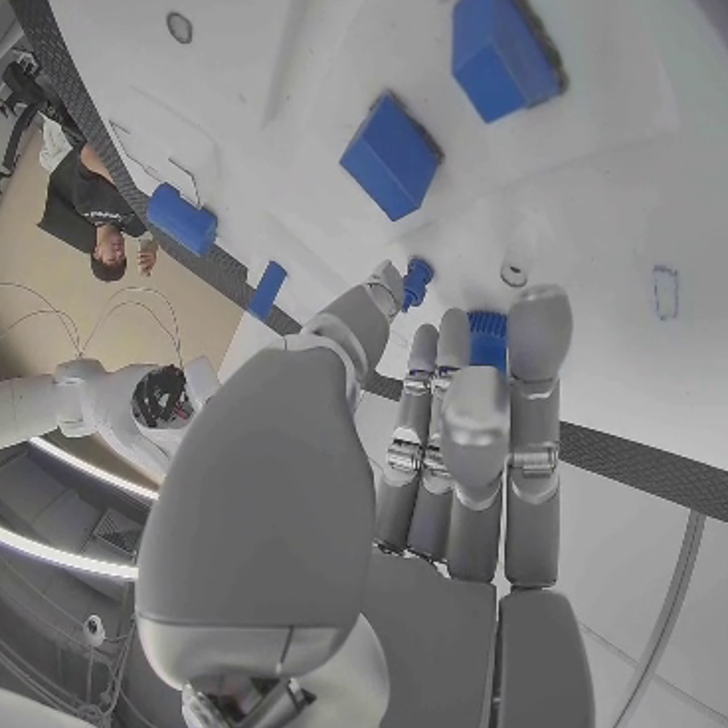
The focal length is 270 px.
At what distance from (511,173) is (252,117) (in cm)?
8.8

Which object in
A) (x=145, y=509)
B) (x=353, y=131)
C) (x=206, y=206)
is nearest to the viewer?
(x=353, y=131)

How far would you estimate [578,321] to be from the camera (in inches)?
3.47

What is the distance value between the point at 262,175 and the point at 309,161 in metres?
0.044

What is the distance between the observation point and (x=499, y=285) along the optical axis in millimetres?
104

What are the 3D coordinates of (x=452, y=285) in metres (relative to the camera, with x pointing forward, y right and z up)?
(0.125, 0.042, 0.031)

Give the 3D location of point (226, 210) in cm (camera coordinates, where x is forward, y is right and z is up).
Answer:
(18.1, -10.4, 9.7)

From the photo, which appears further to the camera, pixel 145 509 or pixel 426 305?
pixel 145 509

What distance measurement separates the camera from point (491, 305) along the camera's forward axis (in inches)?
4.65

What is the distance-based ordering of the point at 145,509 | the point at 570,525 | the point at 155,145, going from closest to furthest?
the point at 155,145 < the point at 570,525 < the point at 145,509

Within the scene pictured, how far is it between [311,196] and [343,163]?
0.220 ft

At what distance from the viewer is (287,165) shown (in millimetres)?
109

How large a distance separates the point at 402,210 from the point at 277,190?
0.312 feet

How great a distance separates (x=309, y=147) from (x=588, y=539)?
40.03 inches

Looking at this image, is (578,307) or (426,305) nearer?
(578,307)

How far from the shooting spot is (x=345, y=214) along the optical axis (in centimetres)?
11.4

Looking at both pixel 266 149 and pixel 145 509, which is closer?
pixel 266 149

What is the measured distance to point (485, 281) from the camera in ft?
0.354

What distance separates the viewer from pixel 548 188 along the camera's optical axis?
0.194 ft

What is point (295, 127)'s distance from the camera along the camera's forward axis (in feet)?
0.286

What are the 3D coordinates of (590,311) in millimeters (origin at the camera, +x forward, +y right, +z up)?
(79, 83, 17)

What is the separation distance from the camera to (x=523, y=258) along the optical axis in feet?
0.231

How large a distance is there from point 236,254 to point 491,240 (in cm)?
25.2
